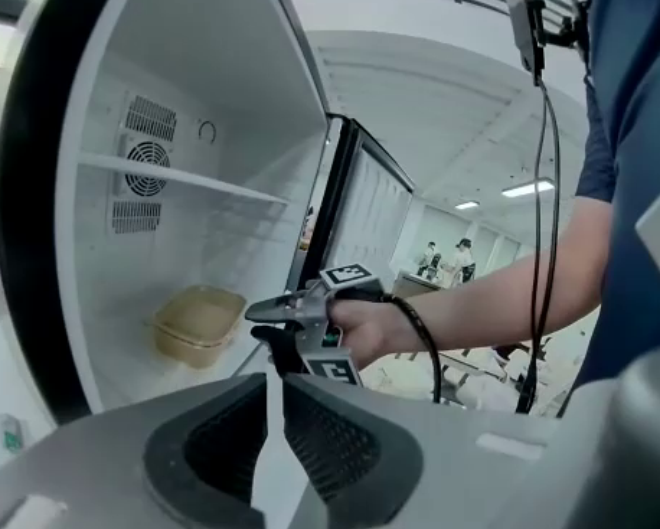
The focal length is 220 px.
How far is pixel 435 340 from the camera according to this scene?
0.747 feet

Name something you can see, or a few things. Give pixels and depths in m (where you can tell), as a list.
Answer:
- shelf [182,178]: 0.131 m
- open white fridge [179,87]: 0.218 m
- beige lidded container [196,326]
- fan vent [146,185]: 0.237 m

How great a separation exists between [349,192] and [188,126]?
1.030ft

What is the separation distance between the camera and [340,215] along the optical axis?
41.5cm

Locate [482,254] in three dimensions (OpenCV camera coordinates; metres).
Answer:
(4.024, -0.273, 5.426)

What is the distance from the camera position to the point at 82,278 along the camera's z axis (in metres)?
0.170

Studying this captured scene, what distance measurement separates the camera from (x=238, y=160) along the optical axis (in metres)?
0.383

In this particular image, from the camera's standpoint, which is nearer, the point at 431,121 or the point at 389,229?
the point at 389,229

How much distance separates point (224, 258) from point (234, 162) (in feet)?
0.670

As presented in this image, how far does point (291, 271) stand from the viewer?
1.409 ft

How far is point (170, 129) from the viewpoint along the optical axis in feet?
0.809

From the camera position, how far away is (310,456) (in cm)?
7.9

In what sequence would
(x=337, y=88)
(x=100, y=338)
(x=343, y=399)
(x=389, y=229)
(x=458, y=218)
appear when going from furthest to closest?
1. (x=458, y=218)
2. (x=337, y=88)
3. (x=389, y=229)
4. (x=100, y=338)
5. (x=343, y=399)

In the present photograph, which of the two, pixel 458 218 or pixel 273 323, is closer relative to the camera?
pixel 273 323

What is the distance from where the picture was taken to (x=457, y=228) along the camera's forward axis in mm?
5495

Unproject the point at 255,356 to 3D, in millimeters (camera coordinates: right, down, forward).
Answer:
(-144, 188, 398)

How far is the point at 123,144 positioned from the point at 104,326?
27.0 centimetres

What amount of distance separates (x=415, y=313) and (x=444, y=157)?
403.3 cm
